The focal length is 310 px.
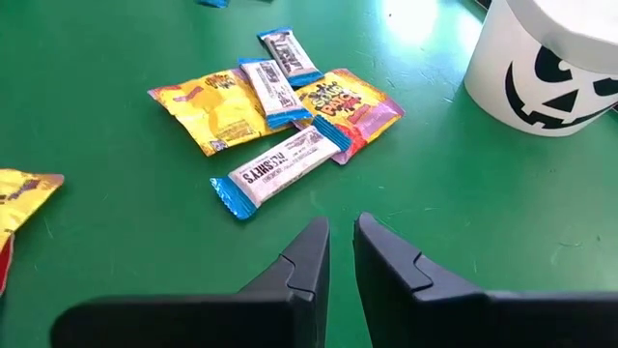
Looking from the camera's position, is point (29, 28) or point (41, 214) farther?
point (29, 28)

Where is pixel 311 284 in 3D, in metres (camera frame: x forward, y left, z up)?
(0.060, 0.001, -0.021)

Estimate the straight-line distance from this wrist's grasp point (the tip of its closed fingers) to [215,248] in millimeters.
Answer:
93

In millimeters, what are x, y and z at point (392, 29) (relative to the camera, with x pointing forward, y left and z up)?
(349, -85, 163)

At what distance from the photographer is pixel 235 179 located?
193mm

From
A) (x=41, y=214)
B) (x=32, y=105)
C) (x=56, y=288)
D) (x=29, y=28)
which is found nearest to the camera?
(x=56, y=288)

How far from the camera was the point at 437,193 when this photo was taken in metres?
0.211

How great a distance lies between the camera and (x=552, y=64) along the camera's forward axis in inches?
8.39

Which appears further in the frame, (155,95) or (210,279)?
(155,95)

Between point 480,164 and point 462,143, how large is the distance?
2.2 cm

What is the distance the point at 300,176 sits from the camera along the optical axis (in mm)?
202

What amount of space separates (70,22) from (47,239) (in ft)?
0.774

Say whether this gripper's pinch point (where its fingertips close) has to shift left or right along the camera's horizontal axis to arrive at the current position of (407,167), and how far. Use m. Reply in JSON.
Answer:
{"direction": "right", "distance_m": 0.054}

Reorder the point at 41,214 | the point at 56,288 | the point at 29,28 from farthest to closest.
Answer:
the point at 29,28, the point at 41,214, the point at 56,288

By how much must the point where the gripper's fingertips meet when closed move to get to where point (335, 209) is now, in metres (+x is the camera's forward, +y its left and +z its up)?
(0.086, -0.002, -0.002)

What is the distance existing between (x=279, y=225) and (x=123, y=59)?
0.684 feet

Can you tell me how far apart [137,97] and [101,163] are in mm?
67

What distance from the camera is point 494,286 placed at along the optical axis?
175 mm

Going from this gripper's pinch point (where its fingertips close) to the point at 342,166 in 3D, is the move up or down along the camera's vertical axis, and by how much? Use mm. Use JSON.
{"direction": "up", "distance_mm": 25}

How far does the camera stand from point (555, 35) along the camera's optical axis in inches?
7.80

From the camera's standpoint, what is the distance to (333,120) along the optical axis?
231 millimetres

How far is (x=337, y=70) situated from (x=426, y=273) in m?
0.243

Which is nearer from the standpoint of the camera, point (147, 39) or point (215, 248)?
point (215, 248)

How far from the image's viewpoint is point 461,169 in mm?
227

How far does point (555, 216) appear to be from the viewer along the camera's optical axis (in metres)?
0.210

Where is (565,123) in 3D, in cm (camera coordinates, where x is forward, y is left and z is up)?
(24.5, -19.6, 4.1)

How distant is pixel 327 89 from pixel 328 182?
0.289ft
